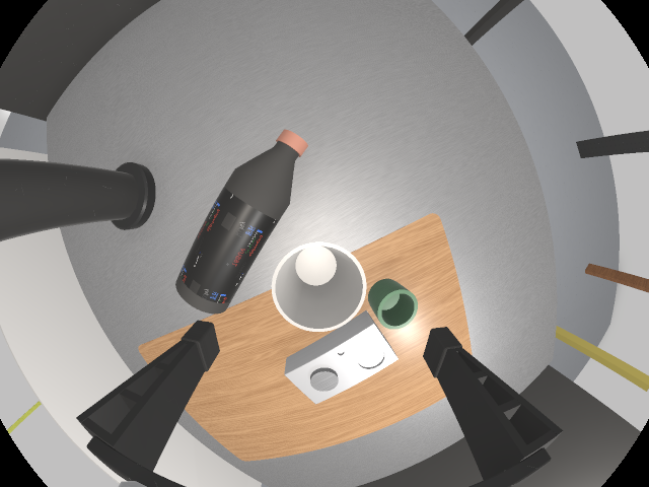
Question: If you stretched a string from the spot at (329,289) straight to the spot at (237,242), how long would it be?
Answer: 10.8 cm

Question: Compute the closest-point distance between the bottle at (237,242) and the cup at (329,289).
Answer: 2.8 cm

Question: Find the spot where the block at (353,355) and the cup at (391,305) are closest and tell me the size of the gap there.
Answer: 0.6 cm

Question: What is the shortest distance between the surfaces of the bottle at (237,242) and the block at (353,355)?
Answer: 10.3 cm

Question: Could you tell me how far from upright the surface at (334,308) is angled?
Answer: 8°

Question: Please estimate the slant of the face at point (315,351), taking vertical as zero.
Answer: 1°

